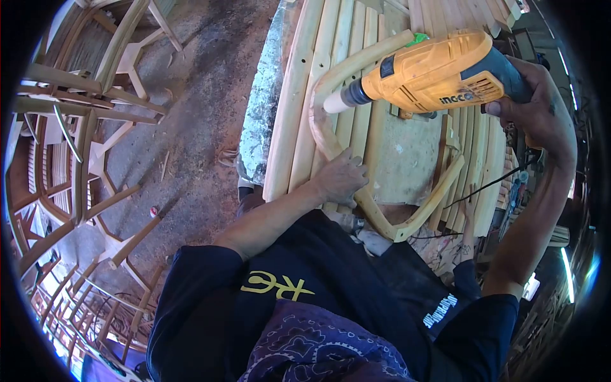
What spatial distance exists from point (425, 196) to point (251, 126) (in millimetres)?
736

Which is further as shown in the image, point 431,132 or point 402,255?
point 402,255

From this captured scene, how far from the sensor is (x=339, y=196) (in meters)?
0.417

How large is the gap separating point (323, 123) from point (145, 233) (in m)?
1.194

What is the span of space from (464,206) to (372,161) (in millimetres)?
609

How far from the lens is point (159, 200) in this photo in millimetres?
1093

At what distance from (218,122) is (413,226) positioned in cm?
118.3

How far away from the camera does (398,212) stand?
5.821ft

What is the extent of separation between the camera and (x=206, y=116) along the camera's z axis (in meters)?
1.082

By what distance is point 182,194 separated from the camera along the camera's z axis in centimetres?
113.5

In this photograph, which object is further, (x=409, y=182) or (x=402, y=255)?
(x=402, y=255)

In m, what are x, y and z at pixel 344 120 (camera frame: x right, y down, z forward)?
(0.106, -0.159, 0.467)

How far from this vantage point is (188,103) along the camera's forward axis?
1.028 meters

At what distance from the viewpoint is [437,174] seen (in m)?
0.703

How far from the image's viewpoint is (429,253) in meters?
2.005

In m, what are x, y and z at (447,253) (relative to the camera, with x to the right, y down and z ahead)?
(2.005, 0.965, 2.025)

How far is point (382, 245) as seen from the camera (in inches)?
43.18

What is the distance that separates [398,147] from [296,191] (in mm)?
447

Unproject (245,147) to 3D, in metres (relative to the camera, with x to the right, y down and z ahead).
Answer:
(-0.151, -0.093, 0.494)

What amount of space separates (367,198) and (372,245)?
0.832 meters
